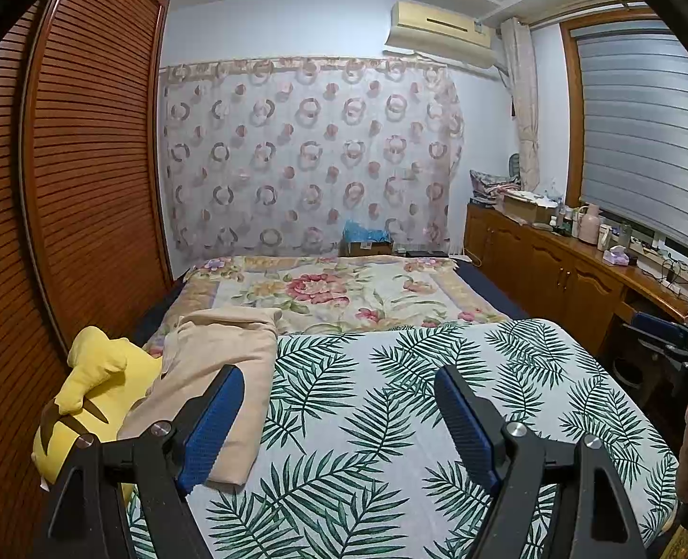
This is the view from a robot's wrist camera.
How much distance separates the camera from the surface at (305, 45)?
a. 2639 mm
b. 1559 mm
b. 1559 mm
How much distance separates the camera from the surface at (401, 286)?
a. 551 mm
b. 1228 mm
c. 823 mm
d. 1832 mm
b. 1228 mm
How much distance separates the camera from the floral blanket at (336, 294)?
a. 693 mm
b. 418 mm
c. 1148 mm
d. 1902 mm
c. 1148 mm
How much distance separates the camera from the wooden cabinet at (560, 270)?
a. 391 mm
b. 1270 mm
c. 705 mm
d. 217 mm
b. 1270 mm
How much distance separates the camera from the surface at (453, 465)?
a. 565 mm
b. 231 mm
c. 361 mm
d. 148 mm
b. 231 mm
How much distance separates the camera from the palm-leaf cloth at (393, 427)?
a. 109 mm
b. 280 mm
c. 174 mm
b. 280 mm
